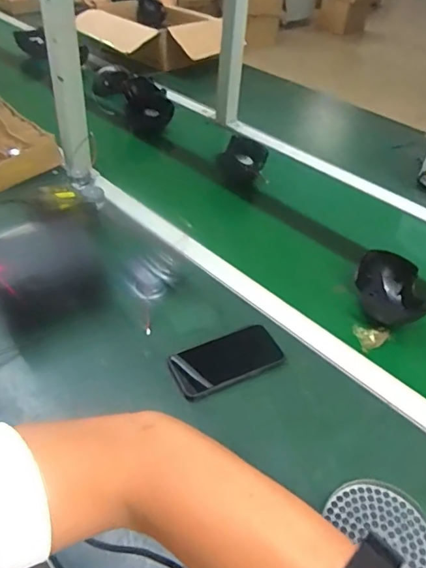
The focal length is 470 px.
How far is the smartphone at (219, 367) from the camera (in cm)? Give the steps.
Opposite edges: (175, 382), (275, 341)
Physical size parallel to the image plane ≈ 14.2 cm
Apparent size = √((275 - 175)² + (382 - 341)²) = 108 px
Depth = focal length · physical size / apparent size = 470 · 14.2 / 108 = 61.8 cm
